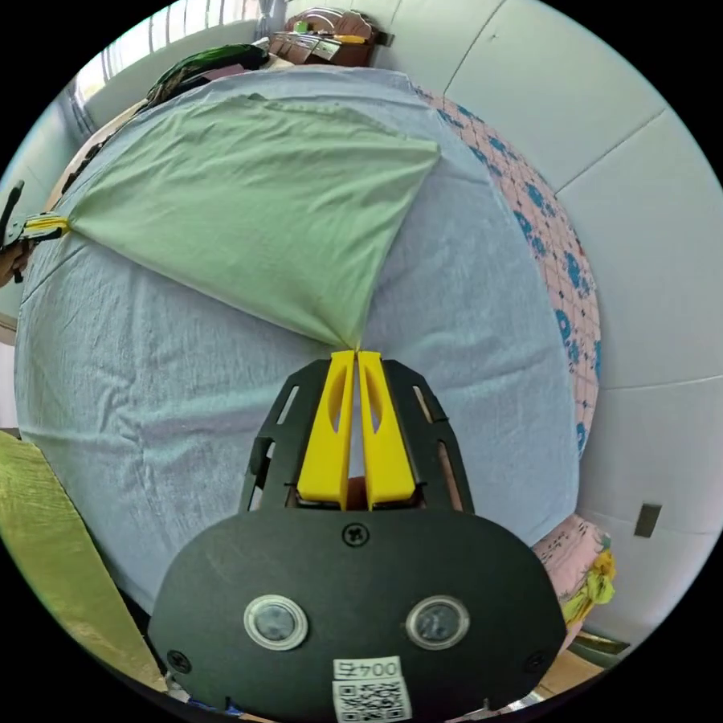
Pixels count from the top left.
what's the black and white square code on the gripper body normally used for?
Scanning to read stored information
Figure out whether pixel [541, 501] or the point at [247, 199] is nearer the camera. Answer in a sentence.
Of the point at [247, 199] and pixel [541, 501], the lower depth value goes to the point at [247, 199].
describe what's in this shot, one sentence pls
Two grippers with yellow jaws are holding a light green cloth by its corners over a bed-like surface covered in a light blue sheet, in a room with pale walls.
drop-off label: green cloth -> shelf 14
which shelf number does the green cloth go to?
The green cloth goes to shelf 14.
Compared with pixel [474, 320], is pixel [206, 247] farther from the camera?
no
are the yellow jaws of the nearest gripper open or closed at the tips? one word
Closed
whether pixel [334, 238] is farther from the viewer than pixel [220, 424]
yes
